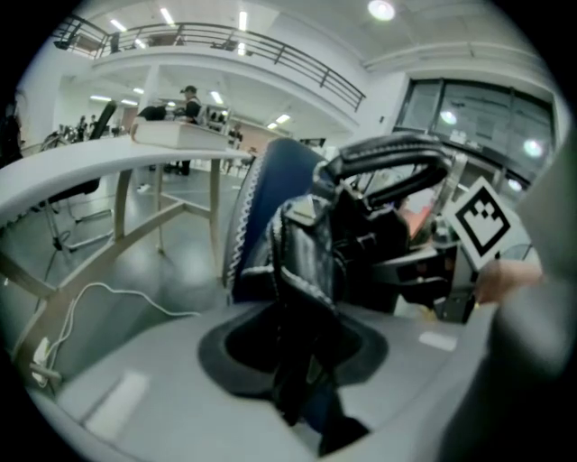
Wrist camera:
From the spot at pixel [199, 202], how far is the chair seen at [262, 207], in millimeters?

1830

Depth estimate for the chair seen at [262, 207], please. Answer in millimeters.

194

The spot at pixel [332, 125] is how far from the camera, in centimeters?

330.9

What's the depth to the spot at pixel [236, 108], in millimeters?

3864

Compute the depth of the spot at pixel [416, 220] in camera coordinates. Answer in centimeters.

202.1

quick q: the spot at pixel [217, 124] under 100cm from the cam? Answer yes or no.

No

